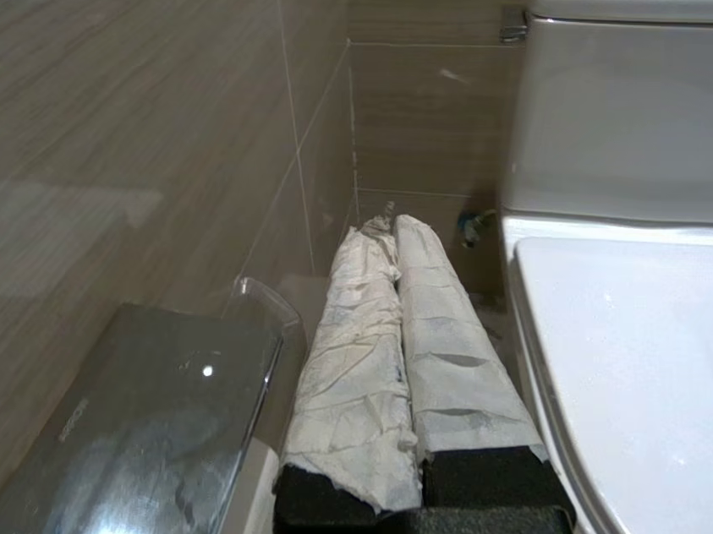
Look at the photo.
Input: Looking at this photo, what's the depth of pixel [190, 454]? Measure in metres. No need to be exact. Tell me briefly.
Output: The depth of pixel [190, 454] is 0.27 metres.
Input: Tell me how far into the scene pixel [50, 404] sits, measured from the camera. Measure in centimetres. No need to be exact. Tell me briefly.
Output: Pixel [50, 404] sits 28 centimetres from the camera.
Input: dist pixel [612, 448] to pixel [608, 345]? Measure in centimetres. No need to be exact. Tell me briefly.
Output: As the crow flies, pixel [612, 448] to pixel [608, 345] is 13 centimetres.
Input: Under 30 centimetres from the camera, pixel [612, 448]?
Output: No
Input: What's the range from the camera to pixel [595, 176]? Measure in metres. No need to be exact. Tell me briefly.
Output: The distance between the lens and pixel [595, 176] is 0.74 metres.
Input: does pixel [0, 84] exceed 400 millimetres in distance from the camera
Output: No
